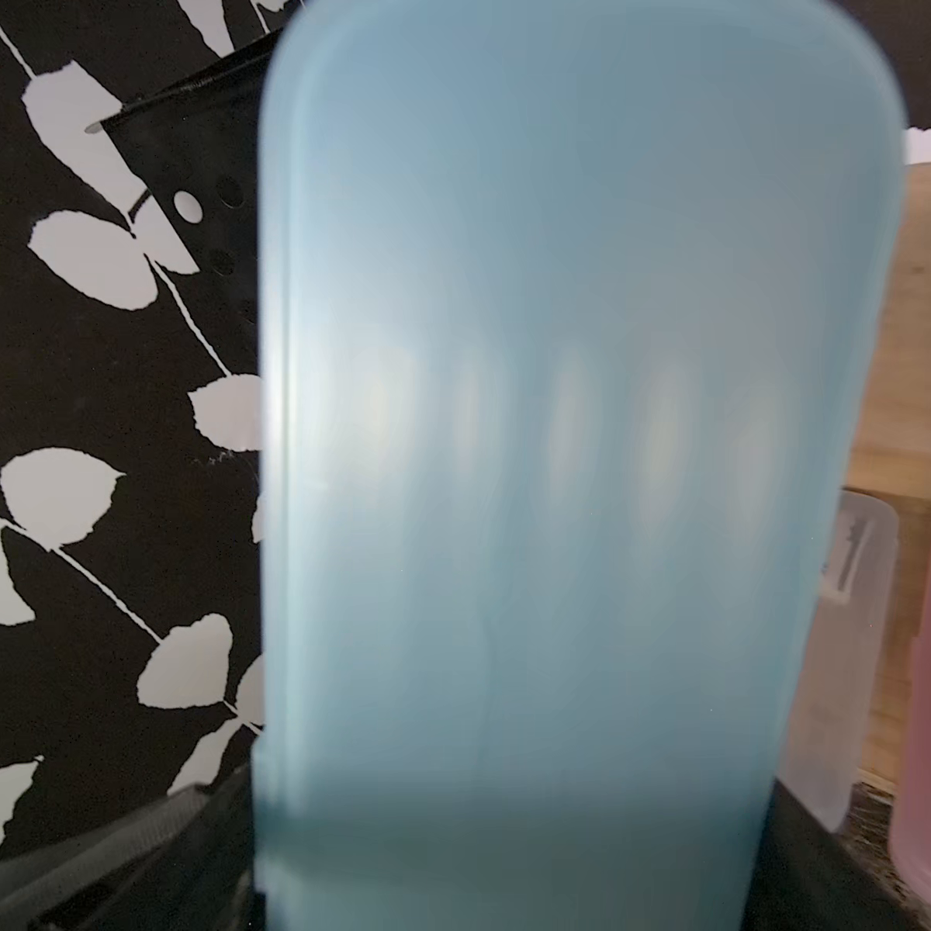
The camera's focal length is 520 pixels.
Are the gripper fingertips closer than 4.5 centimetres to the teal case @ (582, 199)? No.
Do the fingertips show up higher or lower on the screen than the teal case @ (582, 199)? Lower.
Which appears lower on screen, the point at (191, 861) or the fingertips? The point at (191, 861).
